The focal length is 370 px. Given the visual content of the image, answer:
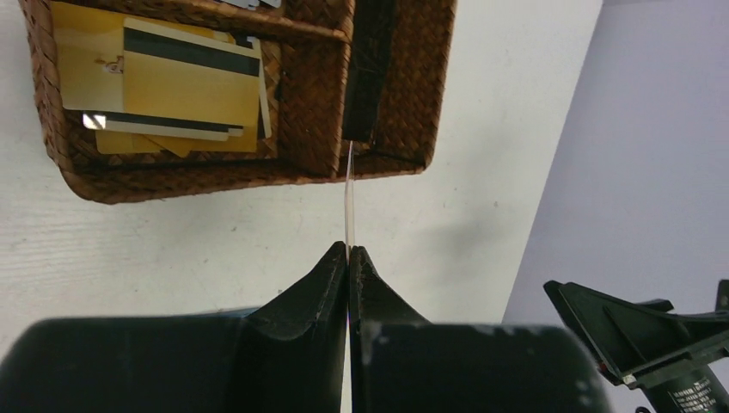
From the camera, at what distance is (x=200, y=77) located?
0.797ft

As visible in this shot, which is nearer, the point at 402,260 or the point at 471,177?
the point at 402,260

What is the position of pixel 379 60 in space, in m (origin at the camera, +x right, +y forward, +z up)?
(0.016, 0.342, 0.139)

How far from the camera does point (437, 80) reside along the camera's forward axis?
0.313 meters

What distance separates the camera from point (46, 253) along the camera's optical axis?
0.229 meters

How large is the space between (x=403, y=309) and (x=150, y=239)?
247 mm

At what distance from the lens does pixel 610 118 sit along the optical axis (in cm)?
67.0

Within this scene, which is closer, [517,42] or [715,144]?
[517,42]

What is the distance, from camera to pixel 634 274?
0.645 meters

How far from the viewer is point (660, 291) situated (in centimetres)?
61.9

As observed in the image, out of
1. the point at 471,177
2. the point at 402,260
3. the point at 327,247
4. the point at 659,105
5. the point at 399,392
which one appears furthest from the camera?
the point at 659,105

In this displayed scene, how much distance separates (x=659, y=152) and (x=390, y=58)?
1.800ft

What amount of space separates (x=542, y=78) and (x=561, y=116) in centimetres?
12.7

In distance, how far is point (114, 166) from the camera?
0.758 ft

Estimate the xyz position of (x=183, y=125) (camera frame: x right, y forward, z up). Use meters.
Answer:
(-0.119, 0.245, 0.057)

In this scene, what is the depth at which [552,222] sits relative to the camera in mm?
742

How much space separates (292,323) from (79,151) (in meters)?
0.221

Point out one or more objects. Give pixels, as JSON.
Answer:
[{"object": "basket", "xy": [259, 171]}]
